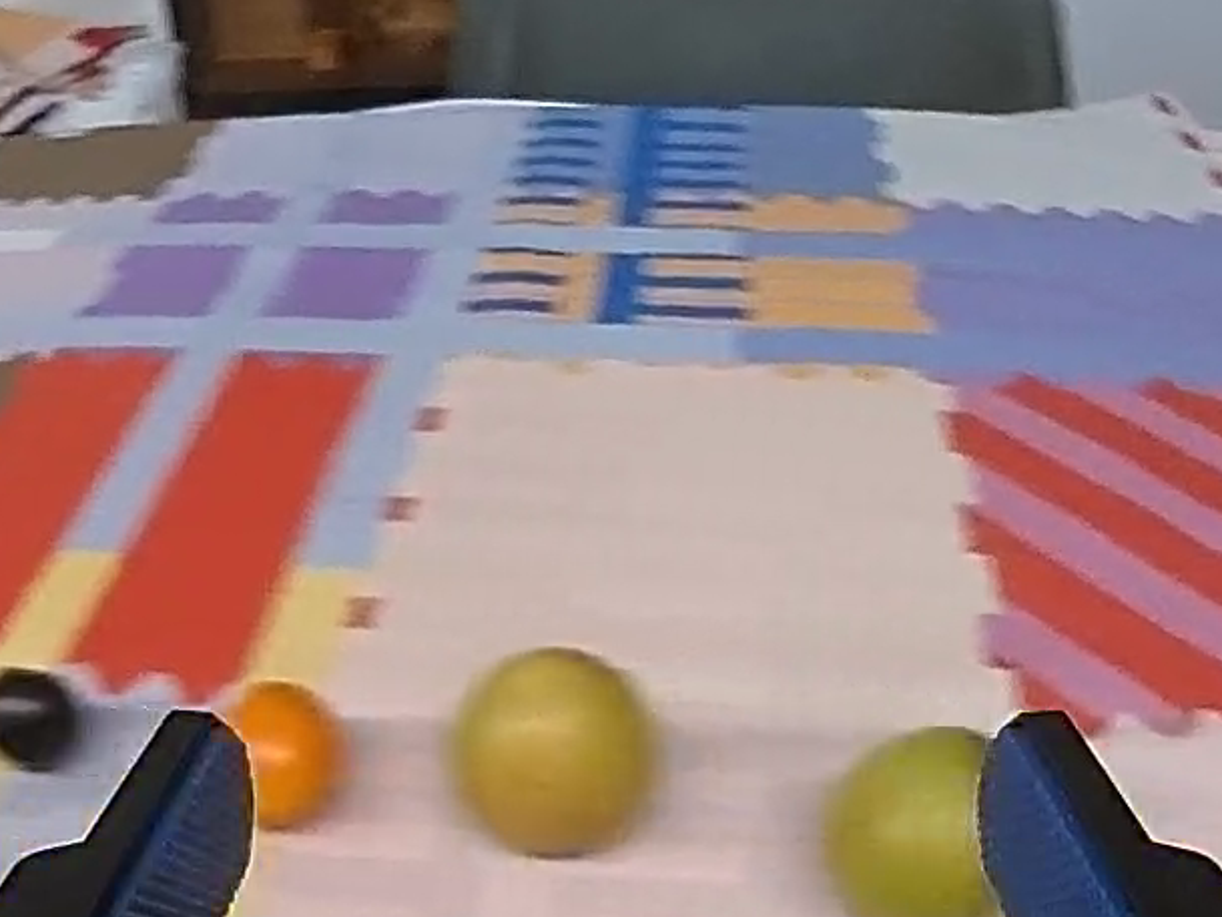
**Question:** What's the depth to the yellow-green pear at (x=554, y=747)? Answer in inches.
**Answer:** Depth: 10.7 in.

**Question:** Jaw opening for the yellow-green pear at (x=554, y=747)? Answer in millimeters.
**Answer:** Something like 50 mm.

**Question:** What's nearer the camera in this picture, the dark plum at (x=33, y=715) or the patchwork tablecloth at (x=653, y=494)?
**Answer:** It looks like the dark plum is nearer.

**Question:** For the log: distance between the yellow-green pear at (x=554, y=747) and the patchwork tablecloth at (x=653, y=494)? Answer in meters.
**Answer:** About 0.146 m apart.

